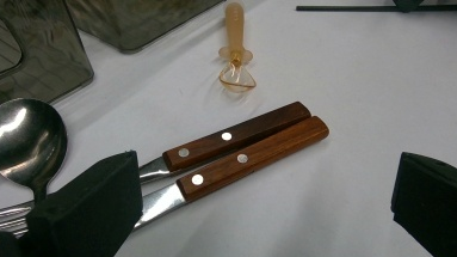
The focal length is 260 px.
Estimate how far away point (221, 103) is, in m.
0.184
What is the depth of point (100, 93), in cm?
17.8
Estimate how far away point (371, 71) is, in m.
0.230
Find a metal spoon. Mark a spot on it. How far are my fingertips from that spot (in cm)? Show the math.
Where the fingertips would meet: pixel (265, 160), depth: about 11.4 cm
Metal spoon: pixel (26, 140), depth: about 13.4 cm
Ahead = object depth - fingertip depth = 13.4 - 11.4 = 2.0 cm
Right of the fingertips: about -12.3 cm
Down from the fingertips: about -0.9 cm
Total distance = sqrt(ahead^2 + right^2 + down^2) = sqrt(2.0^2 + (-12.3)^2 + (-0.9)^2) = 12.5 cm
